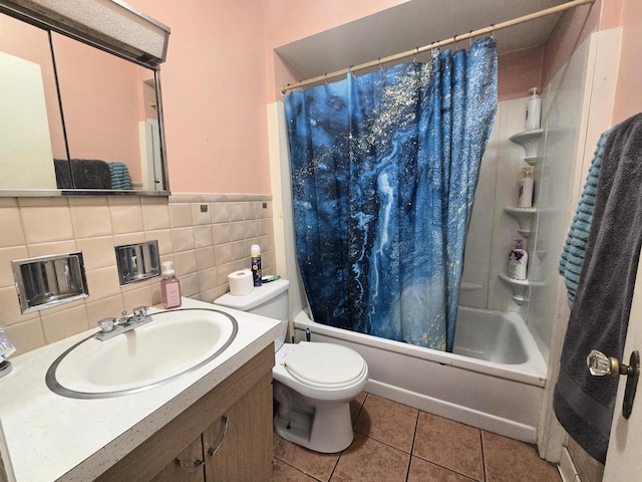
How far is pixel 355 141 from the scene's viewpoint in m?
1.46

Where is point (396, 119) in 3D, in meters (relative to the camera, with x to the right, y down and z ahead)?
(0.39, -0.62, 1.36)

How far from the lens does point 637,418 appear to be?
0.44 m

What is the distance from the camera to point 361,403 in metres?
1.54

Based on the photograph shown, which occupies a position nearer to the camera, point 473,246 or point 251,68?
point 251,68

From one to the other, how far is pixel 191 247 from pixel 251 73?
101cm

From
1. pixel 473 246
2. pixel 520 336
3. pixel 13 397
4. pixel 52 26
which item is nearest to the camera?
pixel 13 397

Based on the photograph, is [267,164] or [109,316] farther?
[267,164]

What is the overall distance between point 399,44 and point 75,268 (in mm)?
1863

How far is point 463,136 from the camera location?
1.23m

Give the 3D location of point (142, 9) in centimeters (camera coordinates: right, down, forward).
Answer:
(-65, -84, 96)

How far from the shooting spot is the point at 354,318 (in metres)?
1.65

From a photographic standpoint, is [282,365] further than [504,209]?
No

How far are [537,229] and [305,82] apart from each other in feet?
5.29

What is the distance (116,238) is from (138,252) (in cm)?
9

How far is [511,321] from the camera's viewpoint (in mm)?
1742

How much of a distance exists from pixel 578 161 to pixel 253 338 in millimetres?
1367

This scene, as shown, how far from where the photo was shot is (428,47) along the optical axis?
4.05ft

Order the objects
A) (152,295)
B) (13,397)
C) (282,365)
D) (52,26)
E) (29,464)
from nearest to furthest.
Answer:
(29,464), (13,397), (52,26), (152,295), (282,365)

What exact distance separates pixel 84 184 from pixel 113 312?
44 cm

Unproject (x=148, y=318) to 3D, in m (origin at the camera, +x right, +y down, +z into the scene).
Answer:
(-0.59, 0.27, 0.91)

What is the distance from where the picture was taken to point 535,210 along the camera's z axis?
5.23 ft

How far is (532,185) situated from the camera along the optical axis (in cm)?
166
